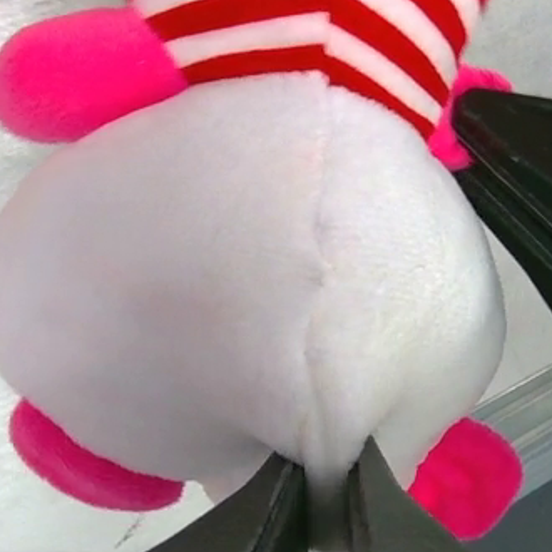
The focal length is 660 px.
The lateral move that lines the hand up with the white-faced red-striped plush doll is 0.015 m to the left.
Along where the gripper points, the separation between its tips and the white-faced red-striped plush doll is 0.006 m.
